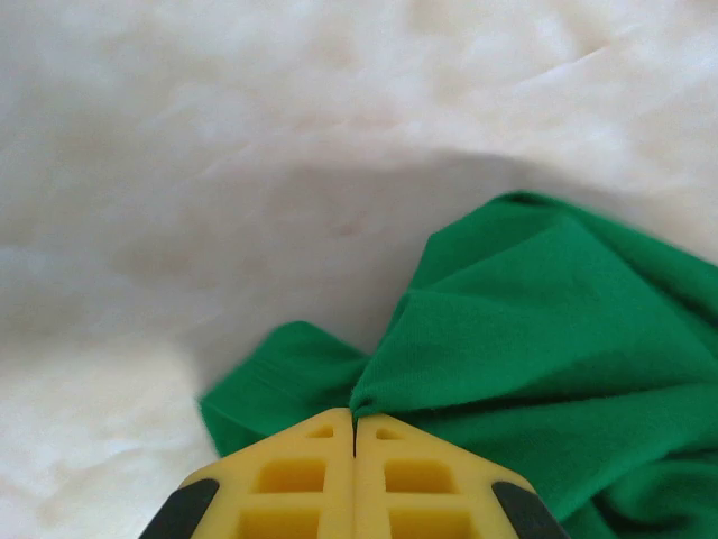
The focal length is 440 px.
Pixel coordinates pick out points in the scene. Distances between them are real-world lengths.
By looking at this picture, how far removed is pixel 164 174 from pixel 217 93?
3.6 centimetres

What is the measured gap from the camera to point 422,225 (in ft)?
0.591

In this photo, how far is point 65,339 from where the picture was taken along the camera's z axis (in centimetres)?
14.0

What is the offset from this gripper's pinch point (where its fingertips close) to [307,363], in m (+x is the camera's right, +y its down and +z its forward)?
(-0.016, -0.003, 0.060)

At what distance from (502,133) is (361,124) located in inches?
2.59

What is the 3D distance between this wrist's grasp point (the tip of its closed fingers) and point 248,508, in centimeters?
3.8

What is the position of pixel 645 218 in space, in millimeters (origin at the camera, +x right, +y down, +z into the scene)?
(146, -27, 217)

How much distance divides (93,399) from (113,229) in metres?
0.056

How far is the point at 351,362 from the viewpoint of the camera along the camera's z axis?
155 mm

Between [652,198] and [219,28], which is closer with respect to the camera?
[219,28]

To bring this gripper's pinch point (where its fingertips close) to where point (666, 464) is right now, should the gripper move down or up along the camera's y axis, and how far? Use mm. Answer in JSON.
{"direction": "down", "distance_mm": 31}

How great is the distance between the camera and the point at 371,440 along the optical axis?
0.253ft

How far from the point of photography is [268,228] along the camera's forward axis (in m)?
0.162

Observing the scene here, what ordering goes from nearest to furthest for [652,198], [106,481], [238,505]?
[238,505], [106,481], [652,198]

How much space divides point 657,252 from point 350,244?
0.120 m

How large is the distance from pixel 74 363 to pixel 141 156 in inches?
2.82

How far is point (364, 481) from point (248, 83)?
0.147 meters

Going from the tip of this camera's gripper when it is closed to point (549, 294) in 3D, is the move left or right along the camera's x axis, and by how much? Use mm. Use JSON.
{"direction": "right", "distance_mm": 65}

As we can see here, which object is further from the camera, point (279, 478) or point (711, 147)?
point (711, 147)

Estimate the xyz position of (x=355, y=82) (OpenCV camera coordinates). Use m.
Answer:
(0.001, -0.076, 0.176)

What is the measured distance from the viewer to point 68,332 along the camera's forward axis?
0.461 ft

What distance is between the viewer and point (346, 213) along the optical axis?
0.171 m

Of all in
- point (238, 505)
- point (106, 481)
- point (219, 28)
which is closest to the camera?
point (238, 505)

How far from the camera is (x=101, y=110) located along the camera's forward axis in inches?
5.82

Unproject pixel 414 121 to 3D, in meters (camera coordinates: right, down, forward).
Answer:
(0.026, -0.063, 0.183)

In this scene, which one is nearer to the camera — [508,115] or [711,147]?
[508,115]

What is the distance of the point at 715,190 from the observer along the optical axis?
23.4 cm
